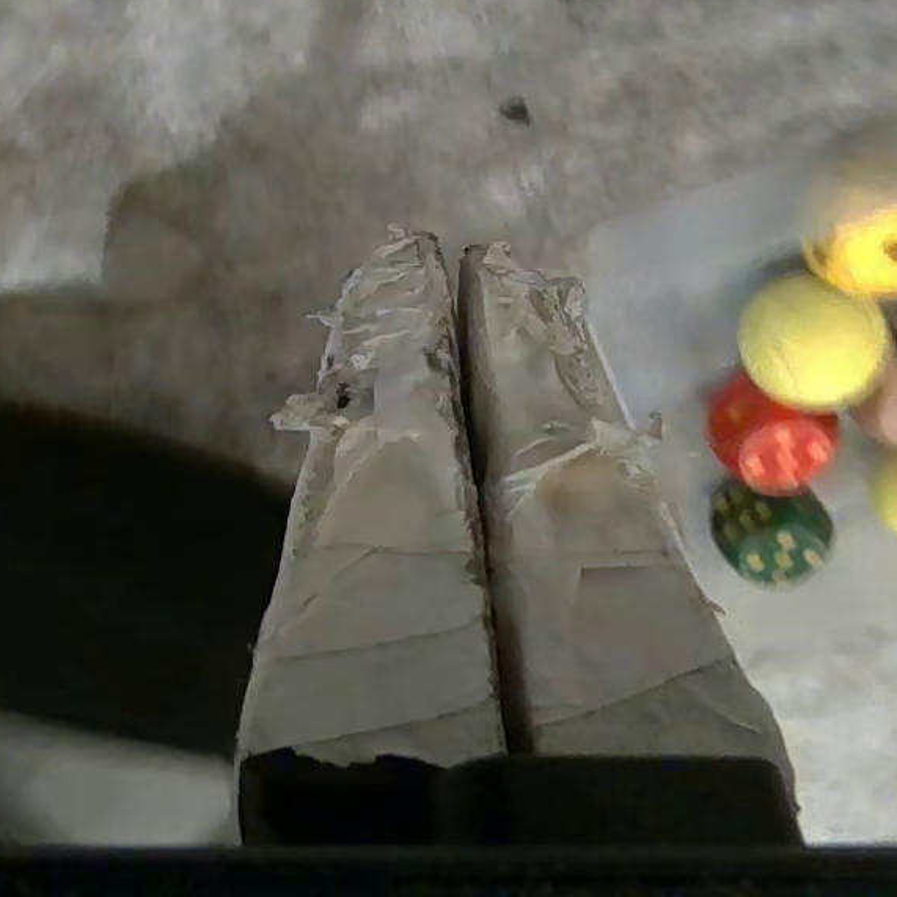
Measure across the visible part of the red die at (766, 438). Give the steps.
True size ≈ 6.2 cm
Opposite edges: (710, 411), (824, 467)
Apparent size = √((824 − 710)² + (467 − 411)²) = 127 px
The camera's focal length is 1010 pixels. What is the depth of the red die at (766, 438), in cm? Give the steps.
Depth = focal length × true size / apparent size = 1010 × 6.2 / 127 = 49.3 cm
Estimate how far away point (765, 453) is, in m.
0.514
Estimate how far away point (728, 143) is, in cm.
46.6
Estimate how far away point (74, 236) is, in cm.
51.0
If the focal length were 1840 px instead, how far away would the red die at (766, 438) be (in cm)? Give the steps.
Depth = focal length × true size / apparent size = 1840 × 6.2 / 127 = 89.8 cm
